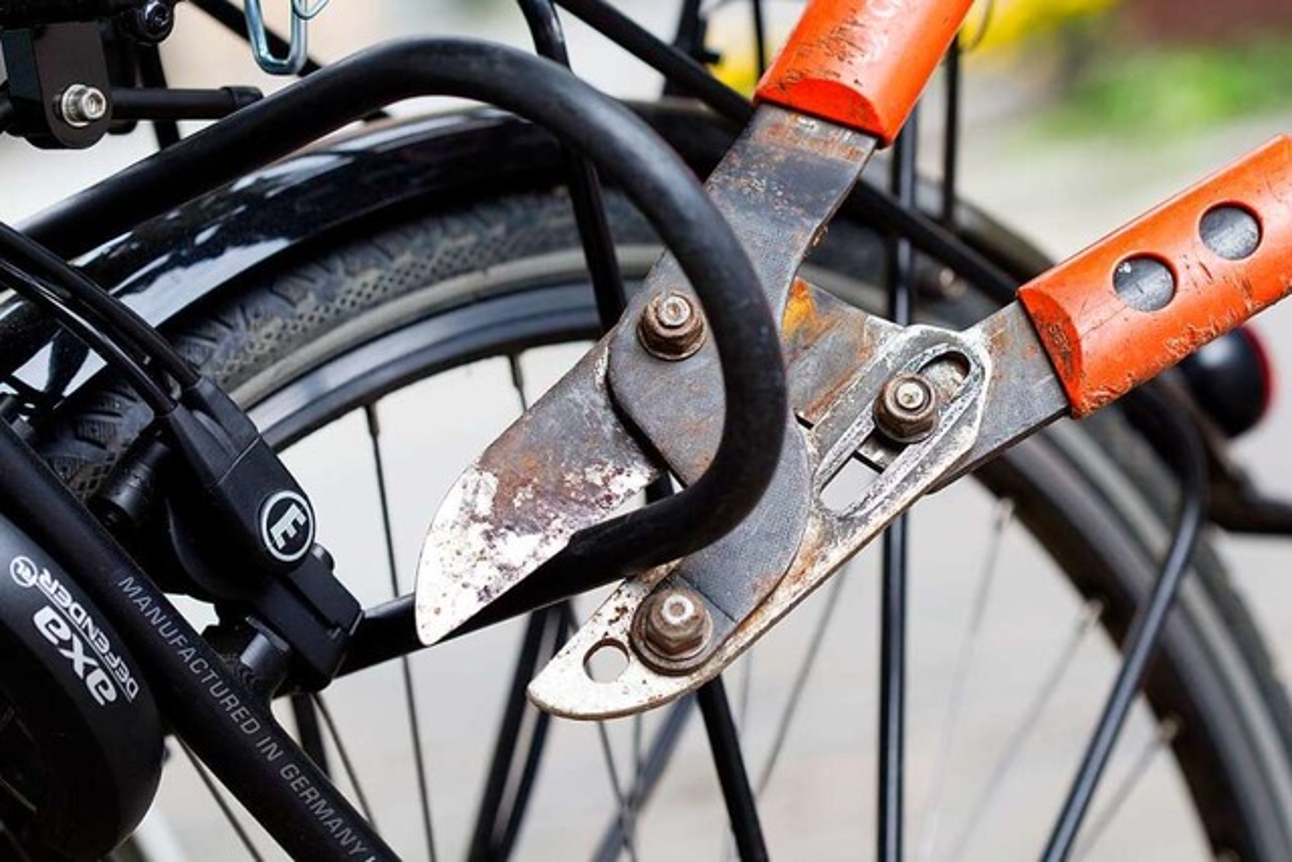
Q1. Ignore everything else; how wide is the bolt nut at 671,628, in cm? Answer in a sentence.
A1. I'd say 2.2 centimetres.

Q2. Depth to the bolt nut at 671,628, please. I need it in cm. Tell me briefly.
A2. 82.3 centimetres from the camera.

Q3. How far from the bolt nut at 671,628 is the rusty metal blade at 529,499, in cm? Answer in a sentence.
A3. The distance is about 4.8 centimetres.

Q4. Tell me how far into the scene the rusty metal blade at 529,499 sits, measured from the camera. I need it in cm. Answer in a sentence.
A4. It's 82.2 centimetres away.

